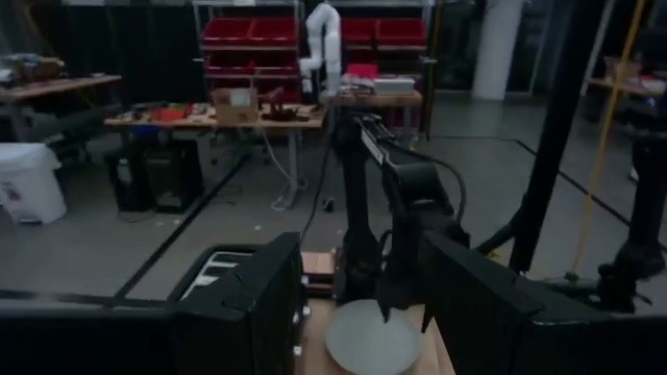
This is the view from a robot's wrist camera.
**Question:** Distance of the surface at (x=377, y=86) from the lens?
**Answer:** 267.1 cm

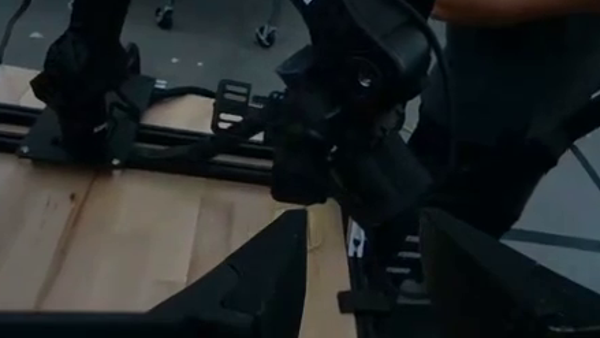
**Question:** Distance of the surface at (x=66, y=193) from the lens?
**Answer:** 56.5 cm

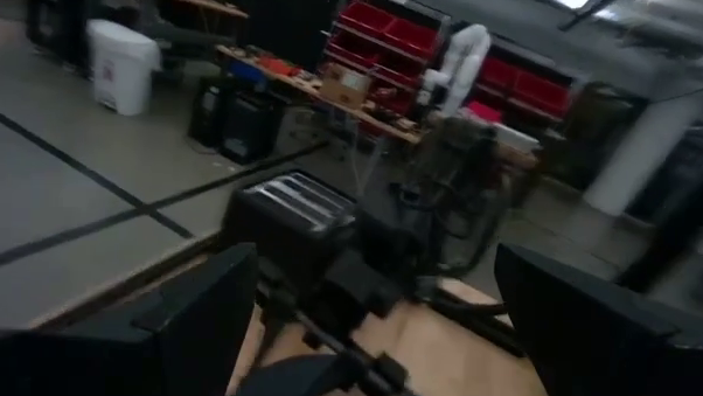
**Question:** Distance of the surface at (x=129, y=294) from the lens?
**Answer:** 55.7 cm

